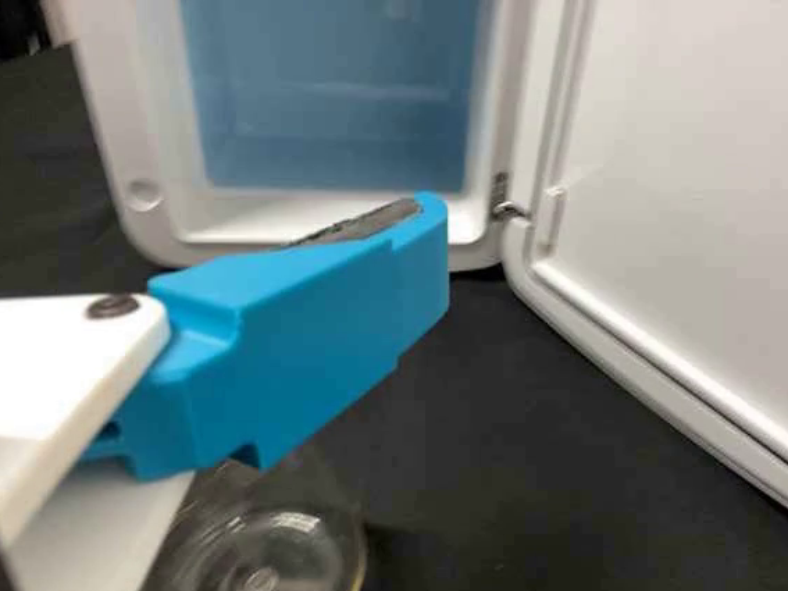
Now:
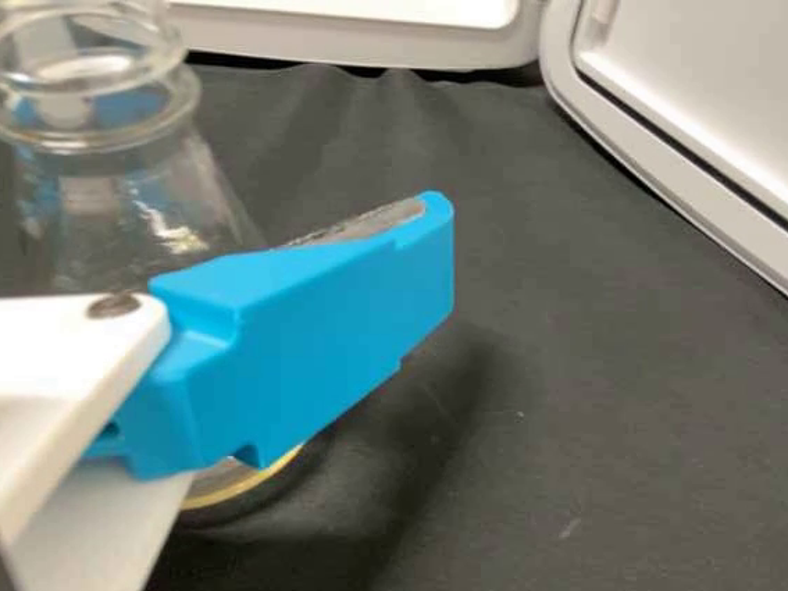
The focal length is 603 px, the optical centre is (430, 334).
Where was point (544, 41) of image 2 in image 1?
[504, 253]
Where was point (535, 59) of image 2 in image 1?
[499, 263]
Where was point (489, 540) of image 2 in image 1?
out of view
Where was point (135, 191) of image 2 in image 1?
hidden
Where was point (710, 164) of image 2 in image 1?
[633, 348]
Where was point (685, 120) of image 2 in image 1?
[612, 315]
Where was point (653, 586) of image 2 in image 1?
out of view
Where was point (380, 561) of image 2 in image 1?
out of view
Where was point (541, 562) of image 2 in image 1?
out of view
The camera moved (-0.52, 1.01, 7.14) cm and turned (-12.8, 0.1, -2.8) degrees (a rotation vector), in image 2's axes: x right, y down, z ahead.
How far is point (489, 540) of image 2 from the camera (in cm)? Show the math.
Same point in image 1: out of view, so can't triangulate
Estimated depth ≈ 17.3 cm
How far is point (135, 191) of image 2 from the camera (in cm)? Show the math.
Same point in image 1: hidden, so can't triangulate
Estimated depth ≈ 11.1 cm
